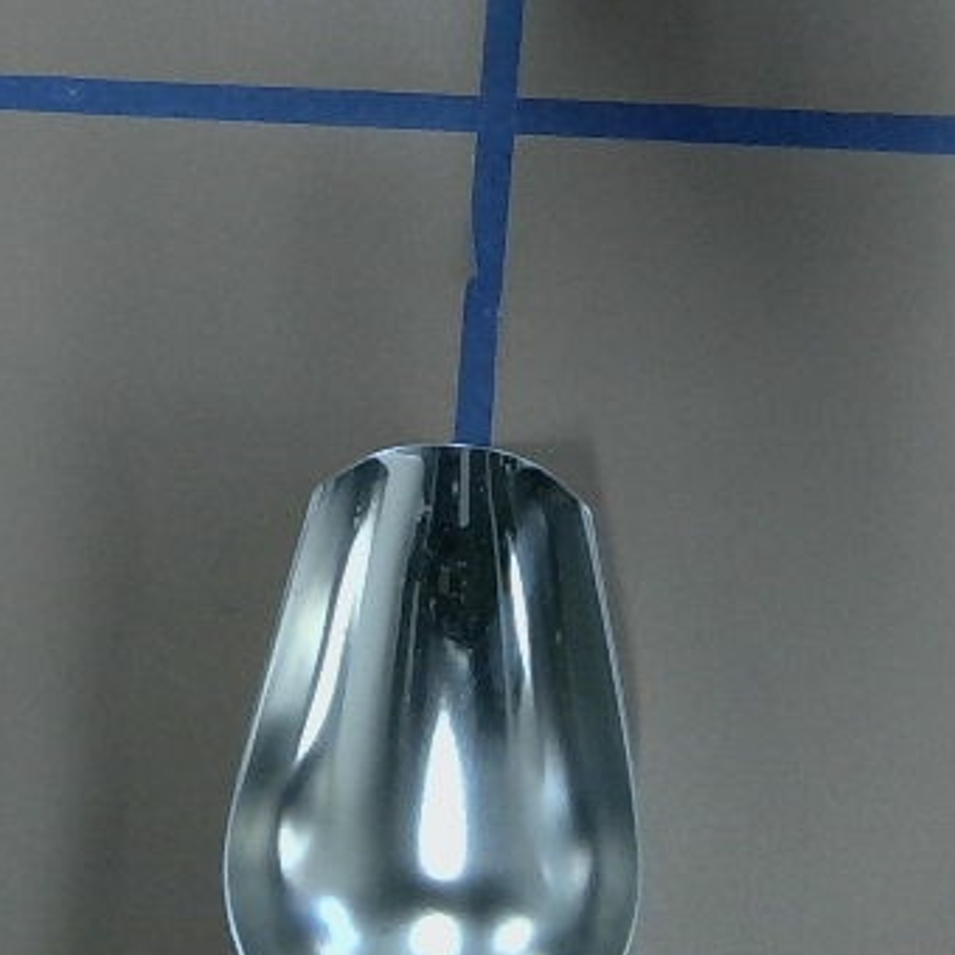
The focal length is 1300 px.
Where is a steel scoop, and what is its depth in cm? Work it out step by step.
Position in the image: (433, 813)
Opposite edges: (251, 737), (624, 737)
Span in pixels = 624 - 251 = 373 px
Real span: about 9.3 cm
Depth = focal length * real span / span in pixels = 1300 * 9.3 / 373 = 32.4 cm
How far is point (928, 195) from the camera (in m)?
0.340
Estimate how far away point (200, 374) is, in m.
0.358
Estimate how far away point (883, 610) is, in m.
0.337
